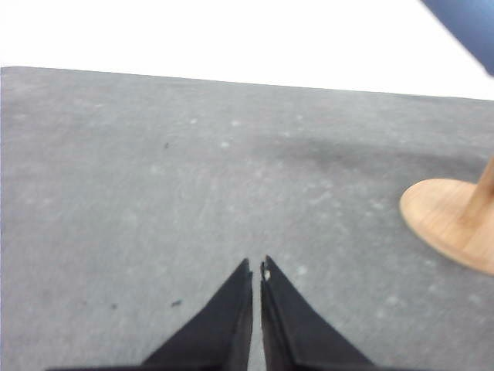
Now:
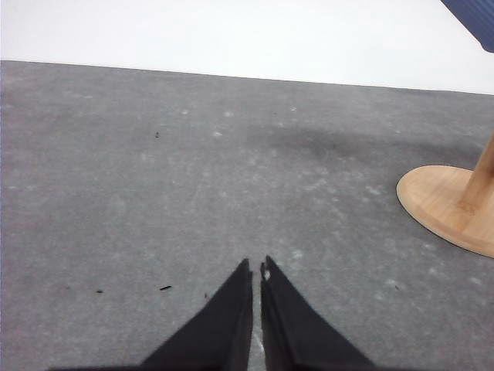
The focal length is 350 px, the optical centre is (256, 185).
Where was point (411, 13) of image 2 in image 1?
[418, 21]
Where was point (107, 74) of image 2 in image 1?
[117, 81]
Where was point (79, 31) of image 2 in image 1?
[89, 38]
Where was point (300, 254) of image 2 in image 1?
[305, 270]
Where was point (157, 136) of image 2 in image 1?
[166, 147]
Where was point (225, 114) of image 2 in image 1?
[232, 123]
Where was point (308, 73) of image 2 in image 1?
[314, 80]
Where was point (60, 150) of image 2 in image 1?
[74, 162]
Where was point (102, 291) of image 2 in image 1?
[116, 306]
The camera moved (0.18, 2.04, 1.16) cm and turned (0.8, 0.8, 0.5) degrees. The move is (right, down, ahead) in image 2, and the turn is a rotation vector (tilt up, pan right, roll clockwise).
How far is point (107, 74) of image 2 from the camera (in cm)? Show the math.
Same point in image 1: (117, 81)
Lens distortion: small
With the camera's turn undone = (117, 81) rotated by (-0.8, -0.8, -0.5) degrees = (111, 87)
Parallax in y = 87 - 74 = 13 px
Pixels from centre = 87 - 185 = -98 px
Depth = (focal length * move down - pixels from centre * move ahead) / parallax = (350 * 2.04 - (-98) * 1.16) / 13 = (714 - (-113.68)) / 13 = 827.68 / 13 = 63.7 cm
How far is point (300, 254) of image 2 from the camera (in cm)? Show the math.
Same point in image 1: (305, 270)
Lens distortion: small
With the camera's turn undone = (305, 270) rotated by (-0.8, -0.8, -0.5) degrees = (301, 275)
Parallax in y = 275 - 254 = 21 px
Pixels from centre = 275 - 185 = 90 px
Depth = (focal length * move down - pixels from centre * move ahead) / parallax = (350 * 2.04 - 90 * 1.16) / 21 = (714 - 104.4) / 21 = 609.6 / 21 = 29.0 cm
